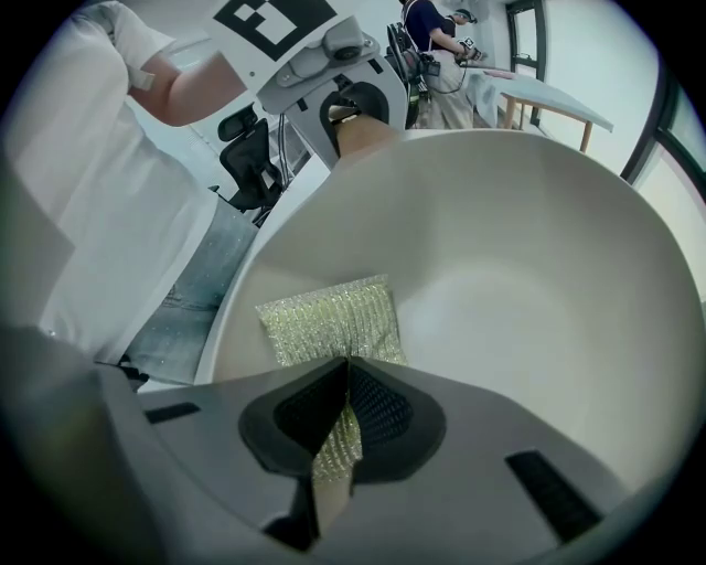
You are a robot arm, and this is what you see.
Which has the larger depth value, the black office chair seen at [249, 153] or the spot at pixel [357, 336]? the black office chair seen at [249, 153]
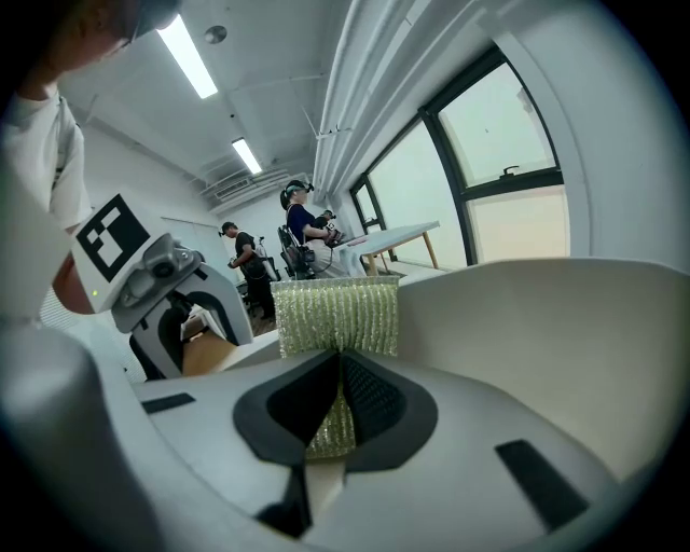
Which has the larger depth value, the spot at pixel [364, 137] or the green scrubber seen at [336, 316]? the spot at pixel [364, 137]
